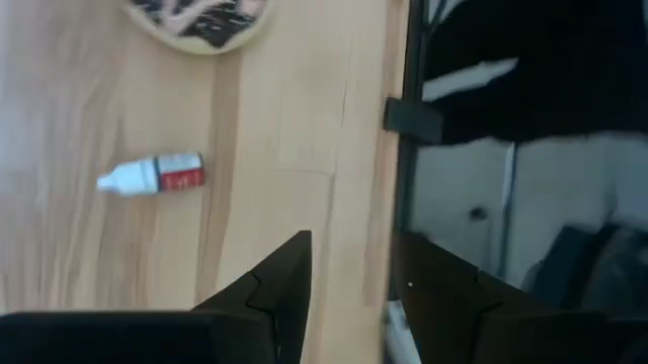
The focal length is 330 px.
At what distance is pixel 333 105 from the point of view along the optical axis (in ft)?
0.769

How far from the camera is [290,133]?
219 millimetres

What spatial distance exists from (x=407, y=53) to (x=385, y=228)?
14.4 cm

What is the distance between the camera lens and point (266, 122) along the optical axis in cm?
21.1

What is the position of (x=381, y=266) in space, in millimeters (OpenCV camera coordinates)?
(44, 65, 262)

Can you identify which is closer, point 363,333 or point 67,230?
point 67,230

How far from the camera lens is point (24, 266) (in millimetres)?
155

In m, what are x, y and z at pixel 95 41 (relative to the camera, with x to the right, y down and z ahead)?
(-0.117, -0.073, 0.165)

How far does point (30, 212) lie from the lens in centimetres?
15.5

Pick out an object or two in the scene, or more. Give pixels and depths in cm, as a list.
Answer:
- small white bottle (153, 175): 17.2 cm

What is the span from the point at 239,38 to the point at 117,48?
0.210 feet

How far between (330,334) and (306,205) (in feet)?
0.324

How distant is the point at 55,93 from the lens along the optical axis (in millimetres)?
158

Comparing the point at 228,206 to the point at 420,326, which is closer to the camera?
the point at 420,326

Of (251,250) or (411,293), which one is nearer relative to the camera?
(411,293)

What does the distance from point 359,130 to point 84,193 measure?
0.575 feet

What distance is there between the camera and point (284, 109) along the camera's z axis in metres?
0.216

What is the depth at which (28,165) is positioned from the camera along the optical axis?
0.506 ft
